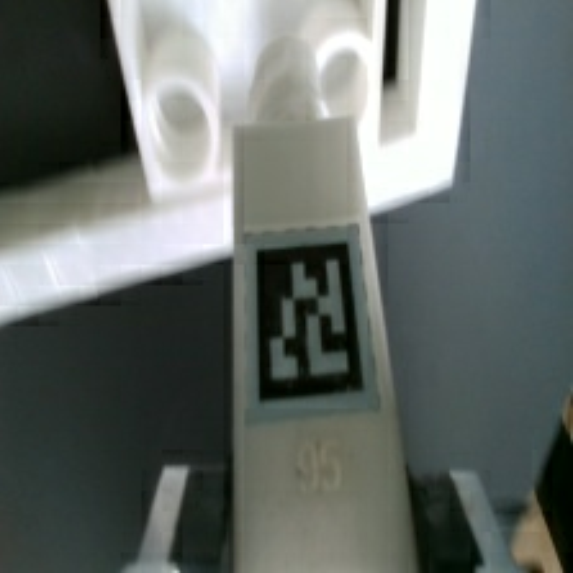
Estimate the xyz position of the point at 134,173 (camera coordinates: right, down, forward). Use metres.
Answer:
(-0.071, -0.030, 0.191)

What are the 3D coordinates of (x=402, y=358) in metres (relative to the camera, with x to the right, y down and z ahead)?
(0.082, 0.029, 0.289)

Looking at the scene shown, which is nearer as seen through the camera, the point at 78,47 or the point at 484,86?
the point at 78,47

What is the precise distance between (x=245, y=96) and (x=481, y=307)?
185mm

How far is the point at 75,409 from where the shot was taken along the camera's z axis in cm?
26.7

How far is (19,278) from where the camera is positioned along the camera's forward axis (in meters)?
0.183

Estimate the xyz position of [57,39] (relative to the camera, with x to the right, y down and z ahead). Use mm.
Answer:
(-98, -60, 175)

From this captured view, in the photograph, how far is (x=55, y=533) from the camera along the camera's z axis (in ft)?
1.049

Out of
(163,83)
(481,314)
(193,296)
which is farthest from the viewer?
(481,314)

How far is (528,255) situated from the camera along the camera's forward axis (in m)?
0.264

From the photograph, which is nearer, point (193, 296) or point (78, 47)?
point (78, 47)

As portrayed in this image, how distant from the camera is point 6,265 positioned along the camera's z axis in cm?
18.0

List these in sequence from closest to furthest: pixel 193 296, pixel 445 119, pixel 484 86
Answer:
pixel 445 119, pixel 484 86, pixel 193 296

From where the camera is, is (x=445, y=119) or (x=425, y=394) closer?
(x=445, y=119)

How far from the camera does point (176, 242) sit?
0.613 feet

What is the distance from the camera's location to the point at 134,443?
11.37 inches

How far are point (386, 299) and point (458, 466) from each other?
154 millimetres

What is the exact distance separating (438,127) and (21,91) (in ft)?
0.611

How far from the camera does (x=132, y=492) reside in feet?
1.025

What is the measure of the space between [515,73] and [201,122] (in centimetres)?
16.0

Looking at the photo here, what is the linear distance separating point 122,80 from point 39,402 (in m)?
0.145

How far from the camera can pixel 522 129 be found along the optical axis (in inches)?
8.83

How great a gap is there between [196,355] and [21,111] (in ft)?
0.397
